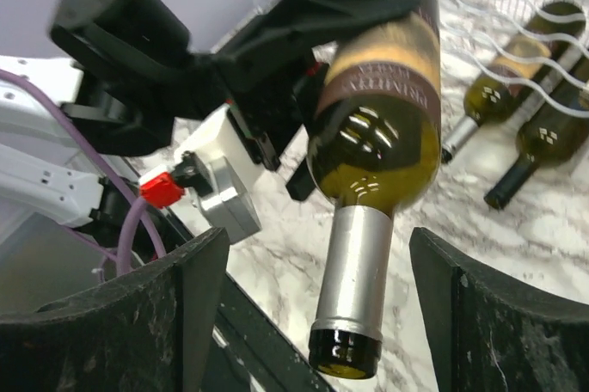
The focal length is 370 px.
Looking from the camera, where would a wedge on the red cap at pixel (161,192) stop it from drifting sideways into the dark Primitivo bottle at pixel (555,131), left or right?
right
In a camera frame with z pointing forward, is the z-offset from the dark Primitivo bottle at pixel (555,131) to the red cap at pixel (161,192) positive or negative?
negative
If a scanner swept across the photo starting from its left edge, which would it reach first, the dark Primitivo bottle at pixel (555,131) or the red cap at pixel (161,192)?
the red cap
